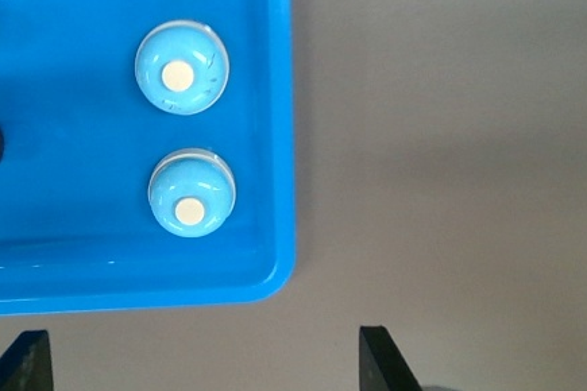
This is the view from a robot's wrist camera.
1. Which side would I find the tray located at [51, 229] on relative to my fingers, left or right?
left
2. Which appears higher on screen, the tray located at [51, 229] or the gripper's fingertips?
the tray located at [51, 229]
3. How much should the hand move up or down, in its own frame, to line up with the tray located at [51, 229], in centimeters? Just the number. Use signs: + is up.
-3.2
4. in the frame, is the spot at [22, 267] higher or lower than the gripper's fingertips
higher
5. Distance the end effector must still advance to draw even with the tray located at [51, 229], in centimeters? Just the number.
24.1
